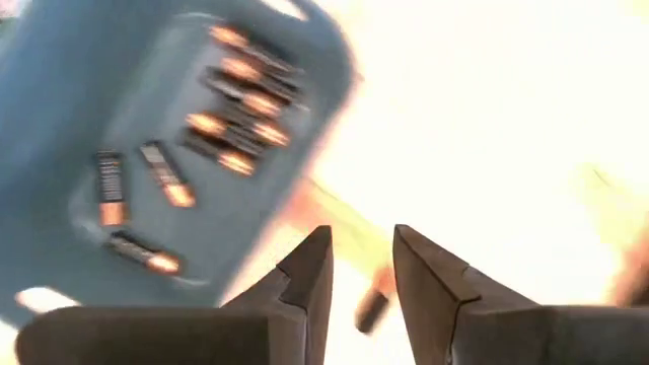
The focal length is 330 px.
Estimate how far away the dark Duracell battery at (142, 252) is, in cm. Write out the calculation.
Actual size: about 5.1 cm
Opposite edges: (110, 236), (178, 271)
Size in pixels = sqrt((178 - 110)^2 + (271 - 236)^2) = 76 px
Distance = focal length * actual size / size in pixels = 330 * 5.1 / 76 = 22.1 cm
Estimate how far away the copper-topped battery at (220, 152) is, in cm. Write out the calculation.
Actual size: about 5.2 cm
Opposite edges: (183, 134), (253, 169)
Size in pixels = sqrt((253 - 183)^2 + (169 - 134)^2) = 78 px
Distance = focal length * actual size / size in pixels = 330 * 5.2 / 78 = 22.0 cm
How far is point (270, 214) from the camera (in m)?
0.232
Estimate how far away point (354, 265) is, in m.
0.239
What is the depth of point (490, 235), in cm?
24.0
